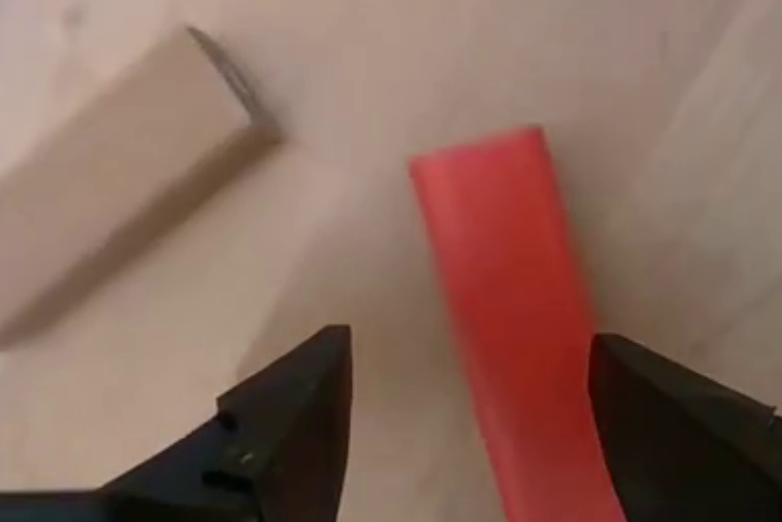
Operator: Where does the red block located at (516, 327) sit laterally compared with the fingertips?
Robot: 7 millimetres to the right.
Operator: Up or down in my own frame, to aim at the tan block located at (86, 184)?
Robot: Up.
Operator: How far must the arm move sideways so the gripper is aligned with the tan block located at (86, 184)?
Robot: 73 millimetres to the left.
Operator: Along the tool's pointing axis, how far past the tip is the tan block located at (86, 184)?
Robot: 23 millimetres.
